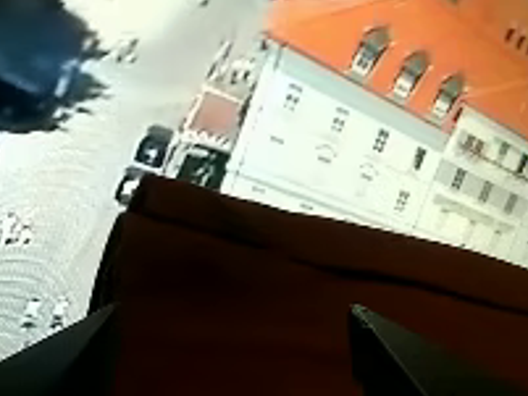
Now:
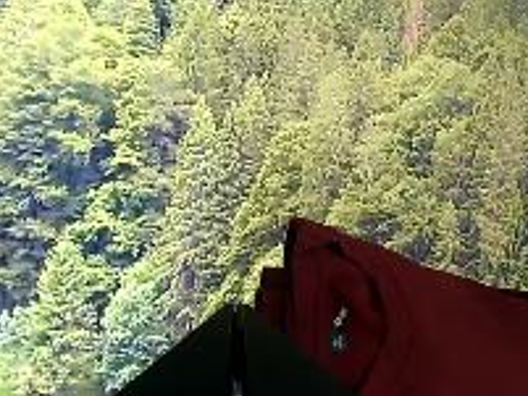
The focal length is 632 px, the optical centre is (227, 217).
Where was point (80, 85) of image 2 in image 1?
out of view
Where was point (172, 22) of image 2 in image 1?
out of view
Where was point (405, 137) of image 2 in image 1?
out of view
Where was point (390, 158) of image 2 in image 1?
out of view
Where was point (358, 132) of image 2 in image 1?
out of view
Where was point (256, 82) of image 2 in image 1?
out of view
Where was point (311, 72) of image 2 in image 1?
out of view
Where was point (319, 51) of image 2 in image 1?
out of view
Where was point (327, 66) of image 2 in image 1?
out of view
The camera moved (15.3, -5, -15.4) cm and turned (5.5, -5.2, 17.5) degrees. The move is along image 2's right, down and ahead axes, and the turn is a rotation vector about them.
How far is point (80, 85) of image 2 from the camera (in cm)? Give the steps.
Match in image 1: out of view, so can't triangulate
Estimated depth ≈ 41.8 cm
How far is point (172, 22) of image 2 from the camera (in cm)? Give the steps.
Match in image 1: out of view, so can't triangulate
Estimated depth ≈ 44.3 cm
